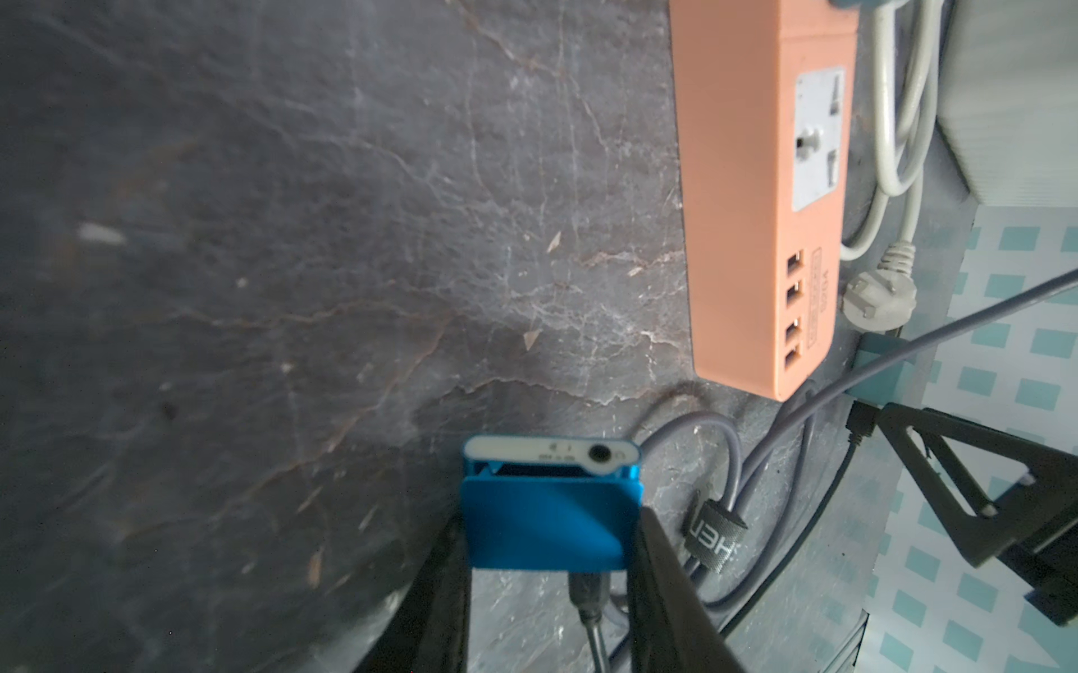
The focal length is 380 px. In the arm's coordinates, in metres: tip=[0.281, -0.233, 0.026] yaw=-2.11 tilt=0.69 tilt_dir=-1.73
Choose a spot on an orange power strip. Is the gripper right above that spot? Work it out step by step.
Orange power strip: at (765, 57)
Where the gripper would land: (543, 539)
Offset right in the image ≈ 0.061 m
Offset up in the image ≈ 0.111 m
Image right, in the arm's axes = (cos(yaw), sin(yaw)) = (cos(-2.11), sin(-2.11)) = (-0.513, -0.858)
Image up, in the arm's axes = (-sin(yaw), cos(yaw)) = (0.858, -0.513)
Move = offset right × image right + offset up × image up = 0.061 × (-0.513, -0.858) + 0.111 × (0.858, -0.513) = (0.064, -0.109) m
Goal = tip + move = (0.281, -0.233) + (0.064, -0.109) = (0.345, -0.342) m
Distance to move = √(0.064² + (-0.109)²) = 0.126 m
Lined up (within 0.02 m)? 0.126 ≥ 0.02, so no
